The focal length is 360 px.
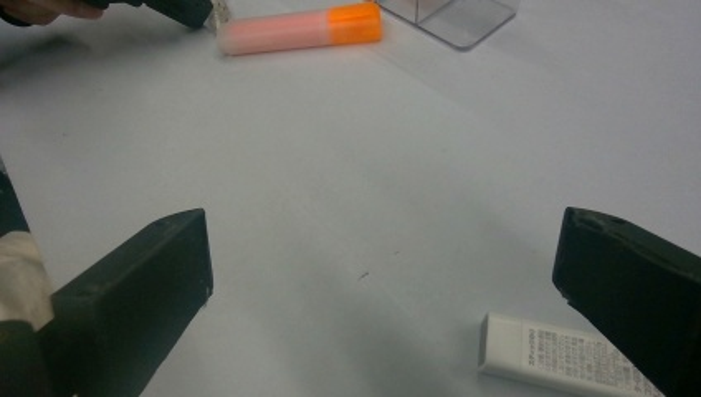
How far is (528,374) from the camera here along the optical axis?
0.398 feet

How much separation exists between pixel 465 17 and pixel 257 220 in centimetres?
20.0

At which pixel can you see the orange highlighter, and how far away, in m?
(300, 28), 0.244 m

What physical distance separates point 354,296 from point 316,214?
0.155 feet

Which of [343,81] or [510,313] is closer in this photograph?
[510,313]

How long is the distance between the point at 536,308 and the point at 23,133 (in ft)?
1.075

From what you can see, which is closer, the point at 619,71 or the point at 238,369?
the point at 238,369

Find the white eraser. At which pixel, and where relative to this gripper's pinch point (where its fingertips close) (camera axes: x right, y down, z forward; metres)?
(561,353), offset (0.063, 0.046, 0.009)

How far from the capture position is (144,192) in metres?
0.205

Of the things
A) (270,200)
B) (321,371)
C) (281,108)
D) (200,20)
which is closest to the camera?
(321,371)

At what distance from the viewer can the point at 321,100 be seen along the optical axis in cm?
22.6

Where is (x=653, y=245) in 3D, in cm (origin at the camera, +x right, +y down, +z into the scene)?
(5.8, 0.9, 6.8)

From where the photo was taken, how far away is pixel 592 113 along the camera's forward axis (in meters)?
0.197

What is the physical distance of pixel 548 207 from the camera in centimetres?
17.2

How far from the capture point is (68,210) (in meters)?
0.205

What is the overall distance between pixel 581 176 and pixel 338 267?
0.423 feet

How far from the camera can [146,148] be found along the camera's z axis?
0.223 m

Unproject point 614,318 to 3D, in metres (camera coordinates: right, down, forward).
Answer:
(0.055, 0.025, 0.074)

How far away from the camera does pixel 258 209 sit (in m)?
0.190
